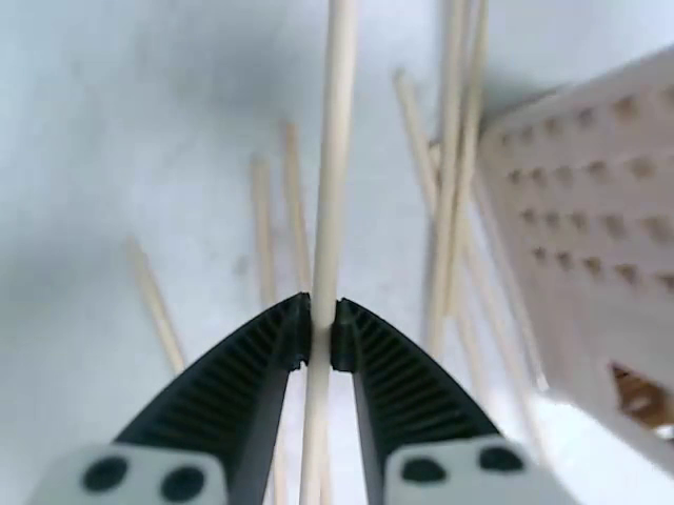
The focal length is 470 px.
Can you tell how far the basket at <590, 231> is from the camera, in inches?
5.9 in

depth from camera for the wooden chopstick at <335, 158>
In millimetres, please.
115 mm

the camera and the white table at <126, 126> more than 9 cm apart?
yes

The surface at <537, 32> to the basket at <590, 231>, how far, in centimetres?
11.9 cm

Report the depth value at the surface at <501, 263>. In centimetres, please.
22.0 cm

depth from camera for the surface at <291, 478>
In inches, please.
8.4 in

